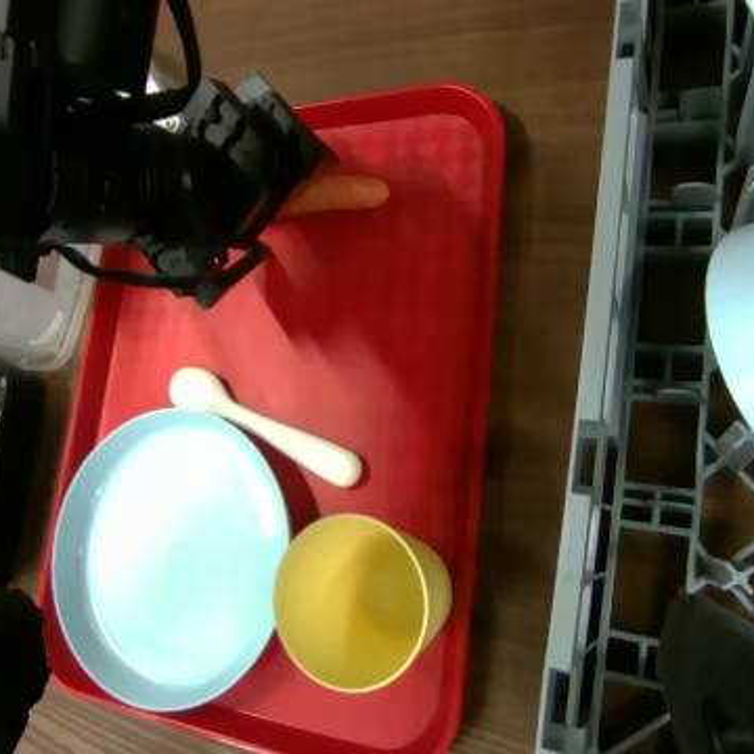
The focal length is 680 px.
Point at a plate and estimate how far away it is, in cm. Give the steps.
Position in the image: (172, 537)
Opposite edges: (141, 706), (195, 411)
Apparent span = sqrt((195 - 141)^2 + (706 - 411)^2) = 300 px
Physical span: about 18.4 cm
Depth = focal length * physical span / apparent span = 680 * 18.4 / 300 = 41.7 cm
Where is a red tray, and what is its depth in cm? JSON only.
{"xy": [344, 342], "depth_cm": 42.9}
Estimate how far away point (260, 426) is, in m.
0.433
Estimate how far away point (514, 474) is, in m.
0.371
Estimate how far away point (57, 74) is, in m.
0.250
